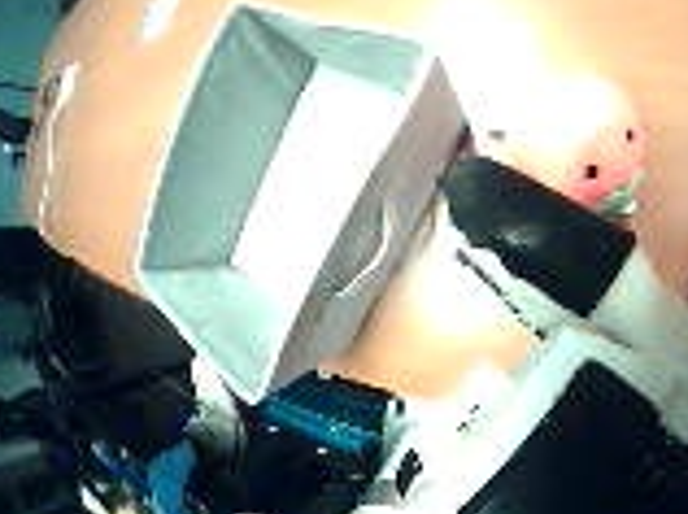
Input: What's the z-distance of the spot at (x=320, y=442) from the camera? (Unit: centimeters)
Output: 50.4 cm
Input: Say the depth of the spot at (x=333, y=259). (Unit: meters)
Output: 0.248 m
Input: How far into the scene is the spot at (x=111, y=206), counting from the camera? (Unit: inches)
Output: 29.6 in
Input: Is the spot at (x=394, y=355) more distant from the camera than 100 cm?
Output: nope
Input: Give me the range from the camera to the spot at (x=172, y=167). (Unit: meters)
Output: 0.340 m
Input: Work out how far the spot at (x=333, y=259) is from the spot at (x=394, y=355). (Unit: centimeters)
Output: 19.9 cm
